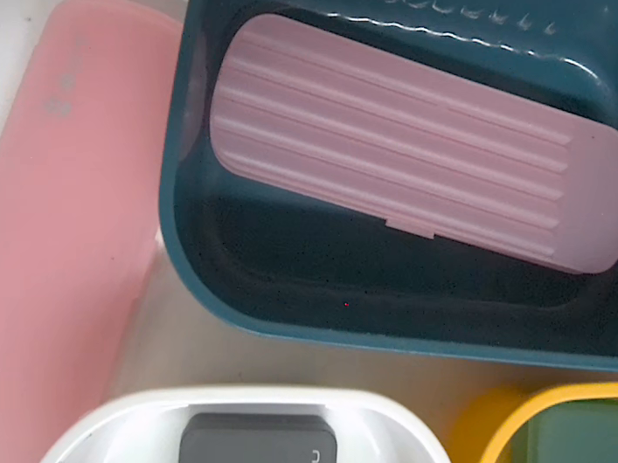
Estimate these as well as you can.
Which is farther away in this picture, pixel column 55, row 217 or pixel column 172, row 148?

pixel column 55, row 217

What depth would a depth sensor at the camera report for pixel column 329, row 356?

297 millimetres

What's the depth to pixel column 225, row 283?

279 millimetres

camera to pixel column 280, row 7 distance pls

285 millimetres

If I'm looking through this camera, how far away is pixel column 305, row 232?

295 millimetres

